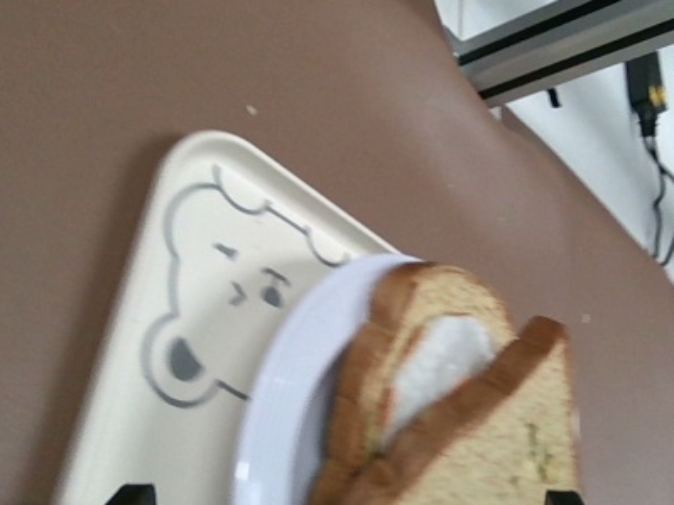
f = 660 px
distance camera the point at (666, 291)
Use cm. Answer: Approximately 82.6 cm.
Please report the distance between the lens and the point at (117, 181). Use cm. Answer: Approximately 25.1 cm.
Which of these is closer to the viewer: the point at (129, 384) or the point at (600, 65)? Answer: The point at (129, 384).
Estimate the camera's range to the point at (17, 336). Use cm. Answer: Approximately 21.3 cm.
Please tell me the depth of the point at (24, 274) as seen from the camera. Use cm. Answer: Approximately 21.8 cm.
